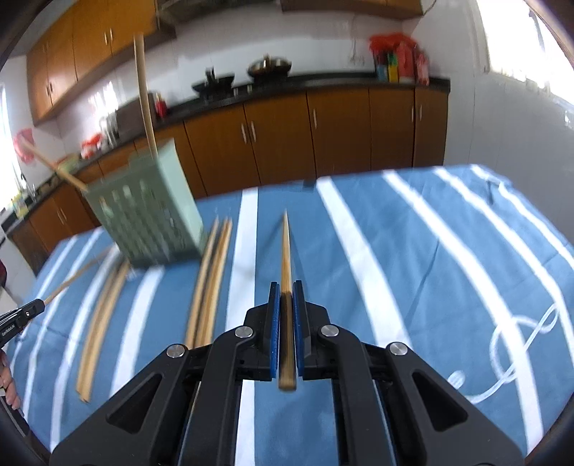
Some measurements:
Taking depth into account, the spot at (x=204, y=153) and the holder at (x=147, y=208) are 1.224 metres apart.
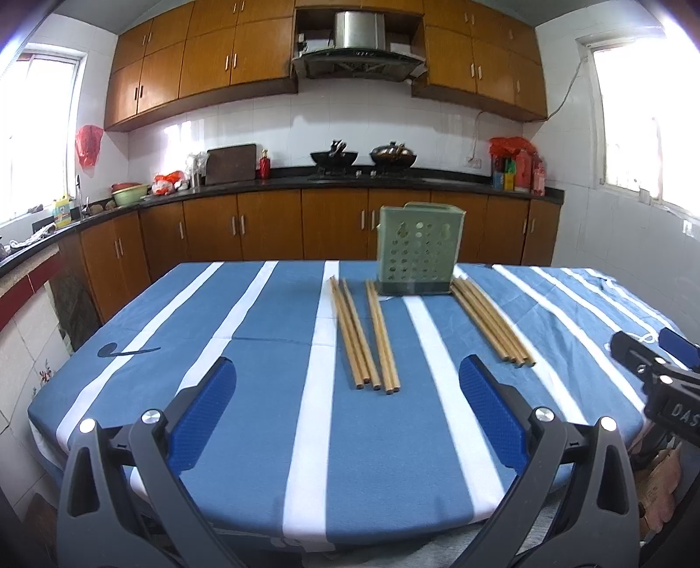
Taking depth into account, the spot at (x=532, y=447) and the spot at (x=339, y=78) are 2.301 metres apart.
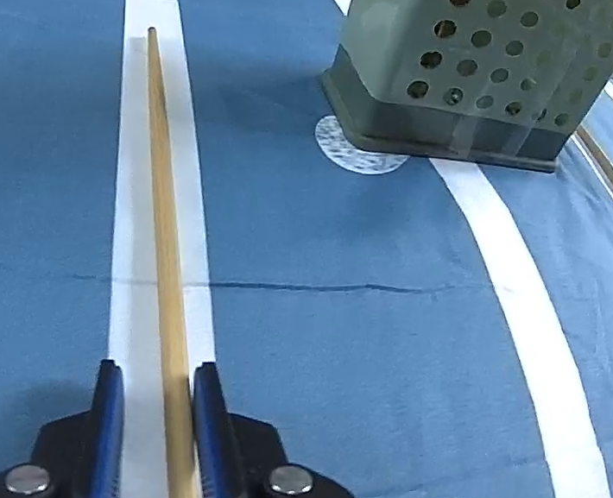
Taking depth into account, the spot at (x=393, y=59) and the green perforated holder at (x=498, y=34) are 0.047 metres apart.
